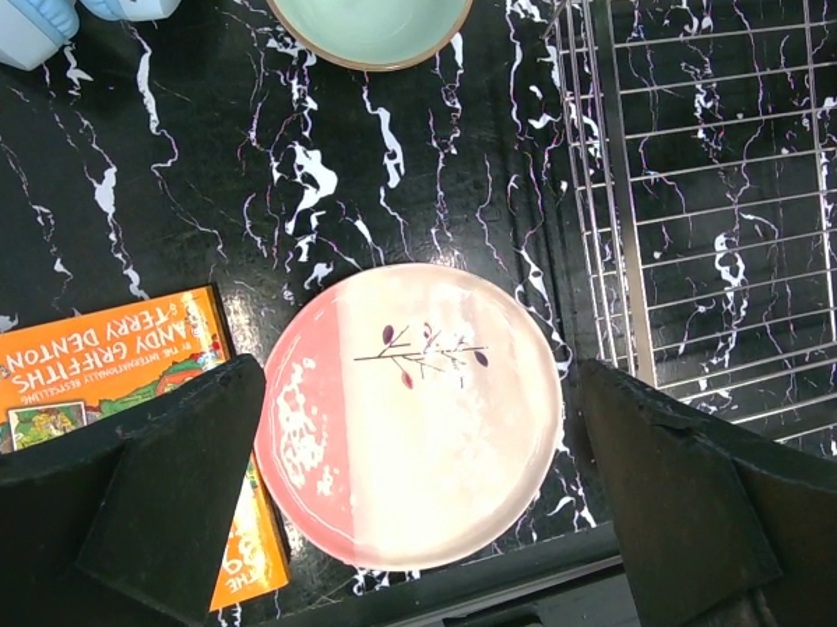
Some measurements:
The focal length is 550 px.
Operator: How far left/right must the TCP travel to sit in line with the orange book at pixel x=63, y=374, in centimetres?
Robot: left: 20.9 centimetres
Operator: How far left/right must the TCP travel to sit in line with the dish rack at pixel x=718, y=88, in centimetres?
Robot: right: 21.7 centimetres
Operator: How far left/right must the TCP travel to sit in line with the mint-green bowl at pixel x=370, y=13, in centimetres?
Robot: left: 3.6 centimetres
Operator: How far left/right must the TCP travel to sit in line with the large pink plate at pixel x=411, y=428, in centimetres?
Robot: left: 1.2 centimetres
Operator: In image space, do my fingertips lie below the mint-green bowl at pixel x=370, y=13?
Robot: yes
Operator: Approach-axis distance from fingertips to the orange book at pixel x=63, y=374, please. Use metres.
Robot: 0.082 metres
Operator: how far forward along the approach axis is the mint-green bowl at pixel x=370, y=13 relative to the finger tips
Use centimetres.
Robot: 25.8 centimetres
